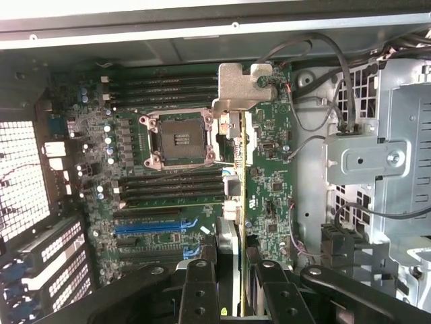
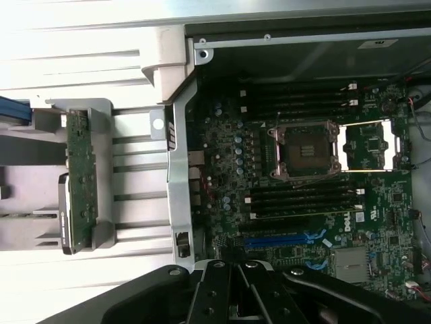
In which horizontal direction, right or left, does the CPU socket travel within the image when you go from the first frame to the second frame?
Right.
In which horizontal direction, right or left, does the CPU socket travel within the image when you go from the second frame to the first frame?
Left.
